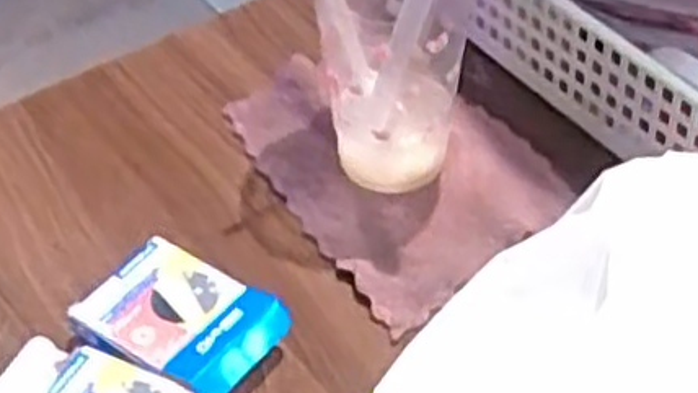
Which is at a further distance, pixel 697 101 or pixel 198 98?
pixel 198 98

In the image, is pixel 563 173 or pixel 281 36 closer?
pixel 563 173

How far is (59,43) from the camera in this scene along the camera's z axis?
1.661m

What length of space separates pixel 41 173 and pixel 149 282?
0.122 meters

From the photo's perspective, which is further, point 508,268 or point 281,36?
point 281,36

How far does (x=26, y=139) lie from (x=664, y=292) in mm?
358

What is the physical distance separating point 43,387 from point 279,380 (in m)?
0.103

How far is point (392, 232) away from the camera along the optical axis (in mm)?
553

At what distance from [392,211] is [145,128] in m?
0.154

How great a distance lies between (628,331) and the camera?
452 millimetres

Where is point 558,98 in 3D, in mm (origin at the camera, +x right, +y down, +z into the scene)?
(120, -56, 603)

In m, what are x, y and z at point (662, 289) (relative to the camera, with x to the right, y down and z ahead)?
(0.138, 0.041, 0.453)

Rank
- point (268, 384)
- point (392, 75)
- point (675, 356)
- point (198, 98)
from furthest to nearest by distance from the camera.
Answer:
point (198, 98) → point (392, 75) → point (268, 384) → point (675, 356)

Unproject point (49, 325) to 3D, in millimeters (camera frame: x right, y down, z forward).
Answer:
(-141, 62, 519)

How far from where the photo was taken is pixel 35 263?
54.8 centimetres

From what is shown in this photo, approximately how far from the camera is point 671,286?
453 millimetres

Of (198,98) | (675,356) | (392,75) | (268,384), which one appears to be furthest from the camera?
(198,98)

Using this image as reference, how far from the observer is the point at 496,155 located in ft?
1.937

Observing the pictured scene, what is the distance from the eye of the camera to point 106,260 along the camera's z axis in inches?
21.61

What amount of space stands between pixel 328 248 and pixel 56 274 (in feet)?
0.441

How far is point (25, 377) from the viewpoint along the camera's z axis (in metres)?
0.481

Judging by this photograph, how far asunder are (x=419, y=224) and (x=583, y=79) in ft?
0.403

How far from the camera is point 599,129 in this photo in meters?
0.582
